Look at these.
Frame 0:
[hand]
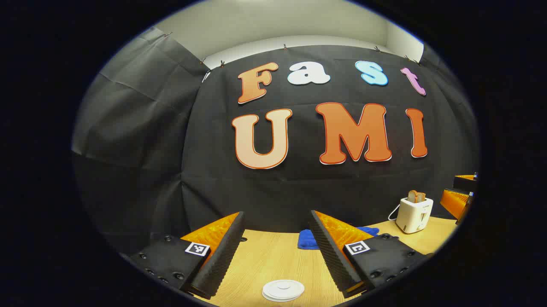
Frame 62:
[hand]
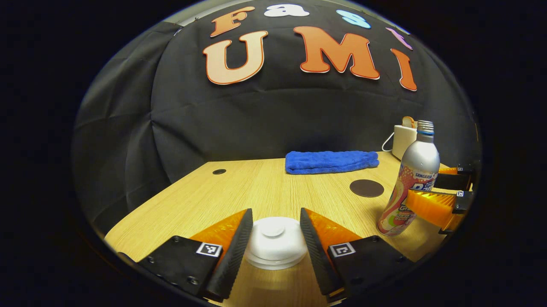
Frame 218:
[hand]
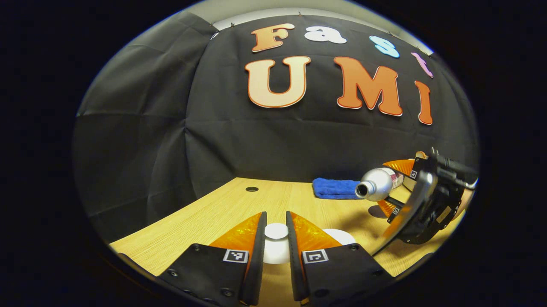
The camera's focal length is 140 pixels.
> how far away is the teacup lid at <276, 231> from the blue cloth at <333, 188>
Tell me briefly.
About 461 mm, straight-line.
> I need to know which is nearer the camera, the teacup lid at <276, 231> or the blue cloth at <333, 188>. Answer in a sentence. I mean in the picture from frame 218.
Pretty sure it's the teacup lid.
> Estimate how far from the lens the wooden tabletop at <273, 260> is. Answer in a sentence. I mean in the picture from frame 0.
It's 359 mm away.
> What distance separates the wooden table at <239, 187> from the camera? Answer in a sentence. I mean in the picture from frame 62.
It's 390 mm away.
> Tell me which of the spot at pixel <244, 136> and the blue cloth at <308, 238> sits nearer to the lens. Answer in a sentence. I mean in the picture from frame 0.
It looks like the blue cloth at <308, 238> is nearer.
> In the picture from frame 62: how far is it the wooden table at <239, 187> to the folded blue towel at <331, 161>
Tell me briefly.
Roughly 320 mm in a straight line.
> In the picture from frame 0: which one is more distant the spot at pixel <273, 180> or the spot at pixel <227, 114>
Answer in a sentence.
The spot at pixel <227, 114> is the farther one.
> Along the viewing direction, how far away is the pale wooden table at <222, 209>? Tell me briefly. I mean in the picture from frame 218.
Approximately 372 mm.
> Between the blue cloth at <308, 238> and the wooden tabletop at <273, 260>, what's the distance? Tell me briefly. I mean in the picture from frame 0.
191 mm or so.
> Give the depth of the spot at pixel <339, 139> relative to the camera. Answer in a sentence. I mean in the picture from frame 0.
It's 560 mm away.
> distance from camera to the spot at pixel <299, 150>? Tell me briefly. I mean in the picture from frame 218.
About 626 mm.
